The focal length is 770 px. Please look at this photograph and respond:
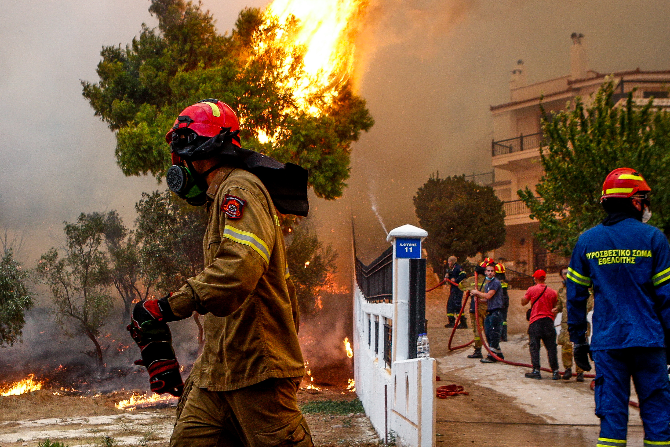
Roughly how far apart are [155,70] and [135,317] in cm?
2192

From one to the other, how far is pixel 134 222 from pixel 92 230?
163 centimetres

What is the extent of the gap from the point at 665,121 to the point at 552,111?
17275 millimetres

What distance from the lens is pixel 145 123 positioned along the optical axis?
70.9ft

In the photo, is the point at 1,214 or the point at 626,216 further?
the point at 1,214

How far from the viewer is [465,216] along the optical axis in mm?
38000

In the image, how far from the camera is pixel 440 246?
39.0 metres

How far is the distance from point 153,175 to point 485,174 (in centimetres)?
2558

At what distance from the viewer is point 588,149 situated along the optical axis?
2342cm

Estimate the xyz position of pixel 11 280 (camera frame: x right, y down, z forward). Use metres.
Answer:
(-8.67, 1.53, 20.06)

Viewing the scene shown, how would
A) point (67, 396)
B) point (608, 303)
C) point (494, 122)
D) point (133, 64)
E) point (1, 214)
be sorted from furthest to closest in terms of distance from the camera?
point (494, 122), point (1, 214), point (133, 64), point (67, 396), point (608, 303)

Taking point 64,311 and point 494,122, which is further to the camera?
point 494,122

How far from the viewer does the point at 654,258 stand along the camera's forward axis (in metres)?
4.71

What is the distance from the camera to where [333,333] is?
3039 centimetres

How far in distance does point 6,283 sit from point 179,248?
744 centimetres

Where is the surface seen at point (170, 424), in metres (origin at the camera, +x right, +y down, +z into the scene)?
(-2.49, 3.03, 11.44)

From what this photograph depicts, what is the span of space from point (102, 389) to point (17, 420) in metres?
14.2

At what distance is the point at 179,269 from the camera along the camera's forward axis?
2648 centimetres

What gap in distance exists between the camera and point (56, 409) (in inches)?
594

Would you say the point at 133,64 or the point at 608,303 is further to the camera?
the point at 133,64

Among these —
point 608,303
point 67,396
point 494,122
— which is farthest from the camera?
point 494,122

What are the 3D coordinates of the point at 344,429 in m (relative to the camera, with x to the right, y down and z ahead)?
(0.10, 2.60, 9.70)

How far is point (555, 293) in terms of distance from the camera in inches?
496
